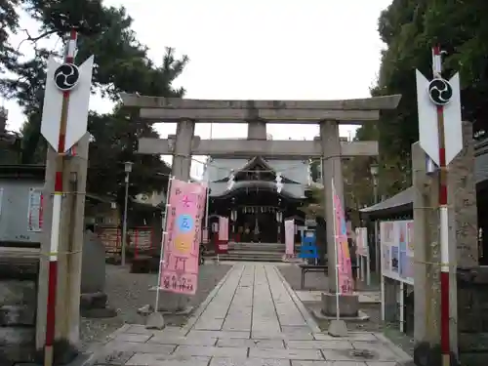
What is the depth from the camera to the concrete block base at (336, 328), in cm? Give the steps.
Edges: (327, 329), (347, 329)
Actual span parallel to the image plane ≈ 31.8 cm
Apparent span = 347 − 327 = 20 px
Focal length ≈ 440 px
Depth = focal length × actual span / apparent span = 440 × 31.8 / 20 = 699.6 cm
